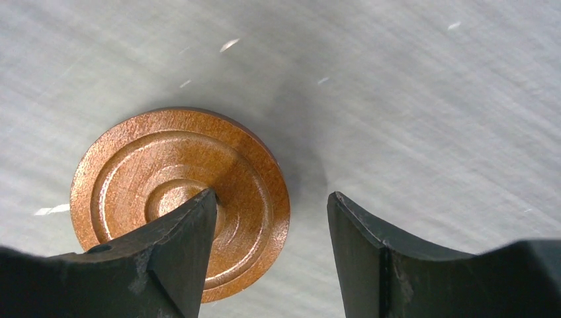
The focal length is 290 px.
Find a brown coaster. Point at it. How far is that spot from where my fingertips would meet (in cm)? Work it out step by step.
Where the fingertips would meet: pixel (271, 197), depth: about 14.9 cm
Brown coaster: pixel (174, 152), depth: about 13.5 cm
Ahead = object depth - fingertip depth = 13.5 - 14.9 = -1.4 cm
Right of the fingertips: about -4.6 cm
Down from the fingertips: about -2.3 cm
Straight-line distance = sqrt(ahead^2 + right^2 + down^2) = sqrt((-1.4)^2 + (-4.6)^2 + (-2.3)^2) = 5.3 cm
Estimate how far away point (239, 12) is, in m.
0.132
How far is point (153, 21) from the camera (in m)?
0.130
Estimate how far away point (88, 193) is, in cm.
13.6
